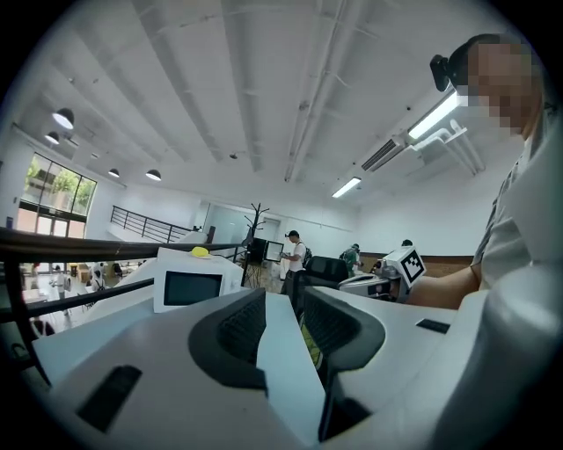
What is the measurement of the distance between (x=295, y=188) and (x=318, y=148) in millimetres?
1923

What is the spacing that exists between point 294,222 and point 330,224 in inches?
50.55

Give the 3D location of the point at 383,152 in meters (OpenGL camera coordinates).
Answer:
(1.531, 1.101, -1.614)

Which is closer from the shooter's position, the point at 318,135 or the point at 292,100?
the point at 292,100

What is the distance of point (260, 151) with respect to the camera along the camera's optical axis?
3.499 metres

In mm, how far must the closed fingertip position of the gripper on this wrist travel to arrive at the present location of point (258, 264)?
2475

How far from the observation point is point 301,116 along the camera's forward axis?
77.84 inches

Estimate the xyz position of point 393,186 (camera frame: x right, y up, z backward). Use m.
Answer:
(2.868, 0.971, -2.812)

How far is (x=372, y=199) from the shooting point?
3.843 m

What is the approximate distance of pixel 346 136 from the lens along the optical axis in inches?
87.03

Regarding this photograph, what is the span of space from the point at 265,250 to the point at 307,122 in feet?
8.705

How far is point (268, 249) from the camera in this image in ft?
9.747

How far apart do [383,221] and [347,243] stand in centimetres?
153.4

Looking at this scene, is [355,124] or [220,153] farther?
[220,153]

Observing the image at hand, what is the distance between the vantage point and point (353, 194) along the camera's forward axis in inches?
158.69

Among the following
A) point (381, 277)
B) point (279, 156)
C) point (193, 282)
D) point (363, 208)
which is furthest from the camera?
point (363, 208)

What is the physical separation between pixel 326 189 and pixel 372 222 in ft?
6.420

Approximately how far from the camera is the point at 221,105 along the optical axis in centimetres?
208.9

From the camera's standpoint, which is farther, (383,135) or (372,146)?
(372,146)

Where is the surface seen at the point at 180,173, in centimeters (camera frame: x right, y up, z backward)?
(-411.0, 203.1, -438.4)

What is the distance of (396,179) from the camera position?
255.4 cm

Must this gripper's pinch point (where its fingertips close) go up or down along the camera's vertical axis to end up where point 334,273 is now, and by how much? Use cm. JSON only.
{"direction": "down", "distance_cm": 35.8}

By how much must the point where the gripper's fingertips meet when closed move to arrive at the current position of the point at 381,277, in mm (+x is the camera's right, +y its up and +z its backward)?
(206, -63, -131)

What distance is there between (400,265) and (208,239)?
188.63 inches

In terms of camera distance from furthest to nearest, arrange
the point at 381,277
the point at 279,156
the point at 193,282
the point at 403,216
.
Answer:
1. the point at 279,156
2. the point at 403,216
3. the point at 193,282
4. the point at 381,277

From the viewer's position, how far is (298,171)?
384.1 cm

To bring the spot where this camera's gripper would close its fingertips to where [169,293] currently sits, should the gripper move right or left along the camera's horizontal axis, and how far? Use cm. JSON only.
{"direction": "left", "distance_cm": 50.0}
